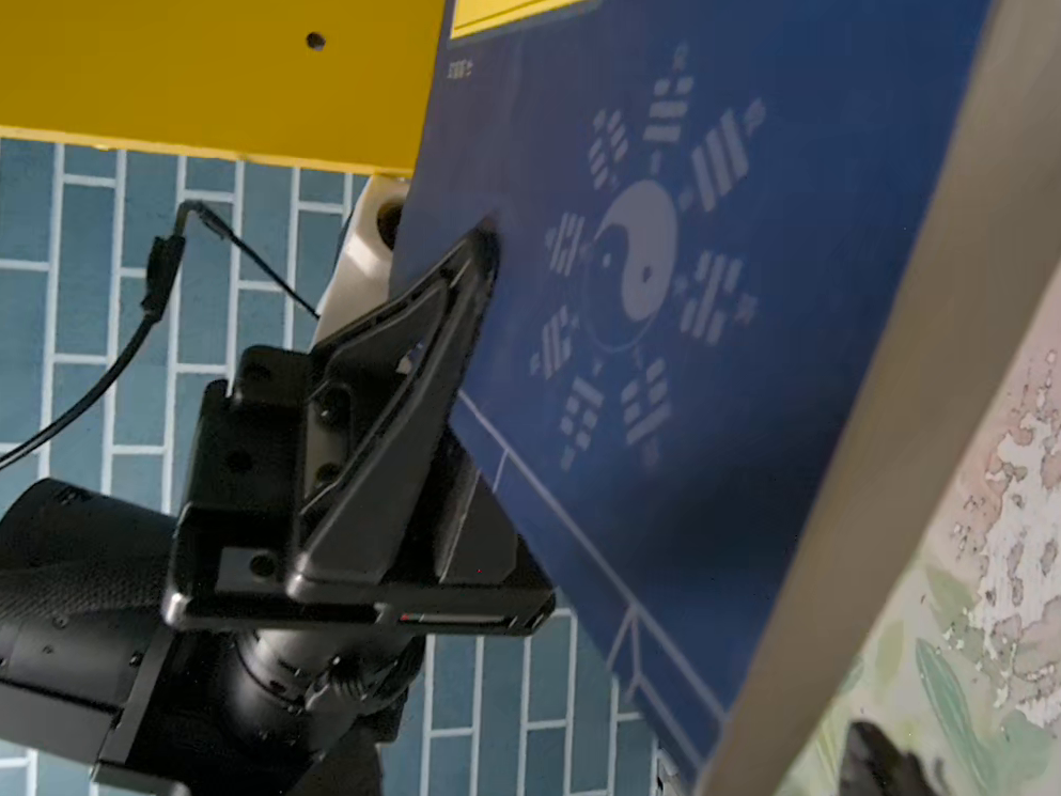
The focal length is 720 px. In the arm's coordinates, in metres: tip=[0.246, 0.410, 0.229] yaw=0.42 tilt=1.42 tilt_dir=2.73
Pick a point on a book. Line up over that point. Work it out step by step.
Book: at (774, 124)
Going straight down, the gripper lands: right of the picture
Offset right in the picture ≈ 0.041 m, after correcting for the viewing angle (in raw pixels, the point is left of the landing spot)
Offset up in the picture ≈ 0.066 m
Picture right, in the arm's axes = (cos(yaw), sin(yaw)) = (cos(0.42), sin(0.42)) = (0.913, 0.408)
Picture up, in the arm's axes = (-sin(yaw), cos(yaw)) = (-0.408, 0.913)
Move = offset right × picture right + offset up × picture up = 0.041 × (0.913, 0.408) + 0.066 × (-0.408, 0.913) = (0.011, 0.077) m
Goal = tip + move = (0.246, 0.410) + (0.011, 0.077) = (0.257, 0.487) m
Distance to move = √(0.011² + 0.077²) = 0.078 m
Lined up before moving (within 0.02 m)? 0.078 ≥ 0.02, so no
